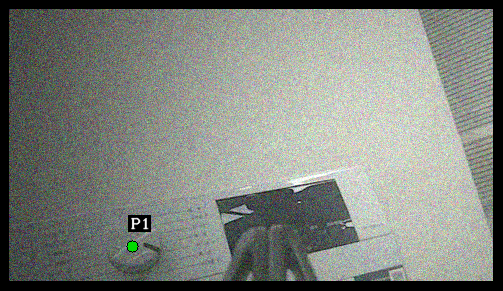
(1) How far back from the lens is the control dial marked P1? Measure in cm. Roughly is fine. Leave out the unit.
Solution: 48
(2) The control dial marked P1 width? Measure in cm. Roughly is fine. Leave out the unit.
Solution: 6
